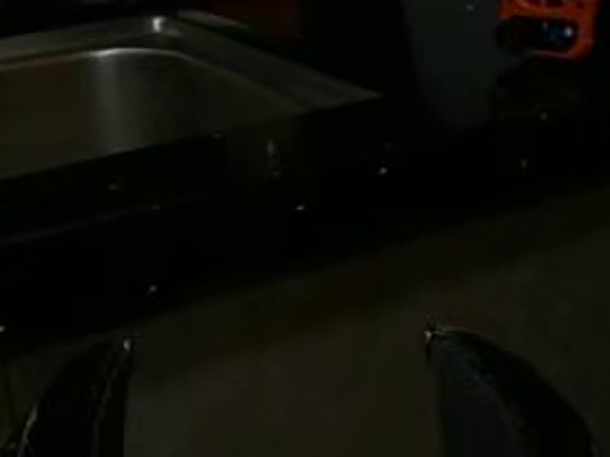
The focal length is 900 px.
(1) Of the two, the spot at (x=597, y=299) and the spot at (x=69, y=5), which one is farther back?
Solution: The spot at (x=69, y=5) is the more distant one.
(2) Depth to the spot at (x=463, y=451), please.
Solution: The depth is 10.0 centimetres.
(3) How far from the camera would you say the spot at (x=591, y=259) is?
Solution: Roughly 58.4 centimetres.
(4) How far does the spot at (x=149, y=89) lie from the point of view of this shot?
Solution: It's 77.3 centimetres away.
